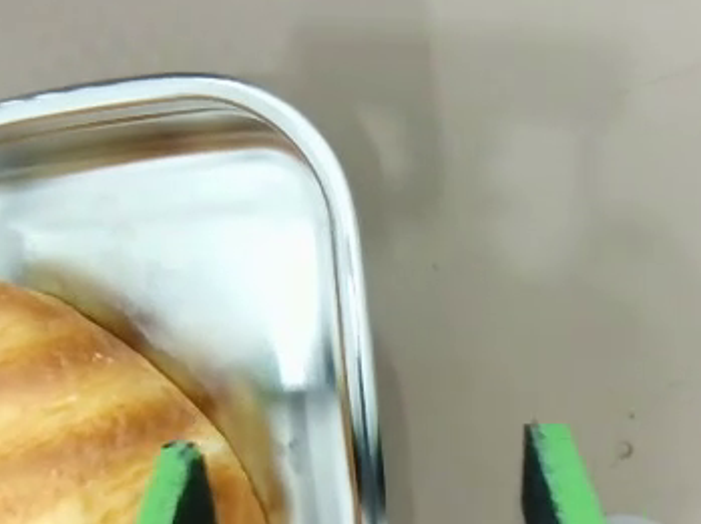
So which is further, the spot at pixel (153, 502) or the spot at pixel (213, 173)? Answer in a sentence.
Answer: The spot at pixel (213, 173) is further away.
How far into the scene is the filled tin near (207, 235), counting from the camera? Measure in cm. Roughly is fine. Answer in a sentence.
Answer: The camera is 18 cm from the filled tin near (207, 235).
For this image, determine the depth of the spot at pixel (426, 55). Measure in cm. Roughly is fine. Answer in a sentence.
Answer: It's roughly 17 cm from the lens.
The spot at pixel (426, 55) and the filled tin near (207, 235): distance? Measure in cm. Roughly is fine. Tell me briefly.
Answer: Around 7 cm.
Please report the distance between the lens and the spot at pixel (89, 209). Measure in cm. Roughly is fine. Tell me briefly.
Answer: Around 19 cm.
Need depth of the spot at pixel (282, 69) from the camera. Measure in cm. Roughly is fine. Answer in a sentence.
Answer: I'd say 18 cm.
7 cm — is the spot at pixel (507, 121) closer than that to the camera?
Answer: No.
what depth is the spot at pixel (408, 81) at
Measure in cm. Roughly is fine. Tell me briefly.
Answer: 17 cm from the camera.
